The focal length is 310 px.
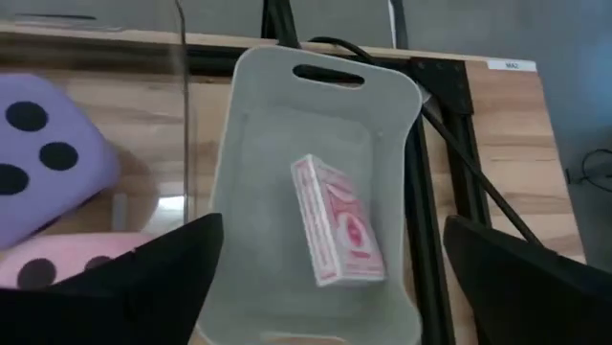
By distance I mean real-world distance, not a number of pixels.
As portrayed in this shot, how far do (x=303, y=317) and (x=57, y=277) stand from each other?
0.529ft

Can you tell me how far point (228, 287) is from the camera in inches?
9.62

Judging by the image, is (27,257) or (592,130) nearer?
(27,257)

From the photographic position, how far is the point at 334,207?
0.228m

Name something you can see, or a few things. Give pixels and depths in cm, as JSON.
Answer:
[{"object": "grey tray", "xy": [251, 205], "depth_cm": 26.4}]

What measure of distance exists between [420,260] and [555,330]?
20.1 cm

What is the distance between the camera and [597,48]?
5.159 ft

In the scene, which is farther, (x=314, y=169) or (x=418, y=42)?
(x=418, y=42)

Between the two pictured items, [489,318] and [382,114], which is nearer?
[489,318]

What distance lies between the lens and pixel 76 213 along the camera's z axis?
0.806 feet

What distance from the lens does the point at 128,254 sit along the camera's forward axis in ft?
0.239

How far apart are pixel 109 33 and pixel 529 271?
0.339m

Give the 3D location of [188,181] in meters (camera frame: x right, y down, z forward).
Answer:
(-0.103, 0.006, 0.269)

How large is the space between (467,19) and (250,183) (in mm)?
1618

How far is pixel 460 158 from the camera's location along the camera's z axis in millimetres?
292

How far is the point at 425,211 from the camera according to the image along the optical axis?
265 millimetres

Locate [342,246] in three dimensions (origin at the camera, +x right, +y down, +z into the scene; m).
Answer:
(0.024, 0.050, 0.215)

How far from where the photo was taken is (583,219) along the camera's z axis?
1.303 meters
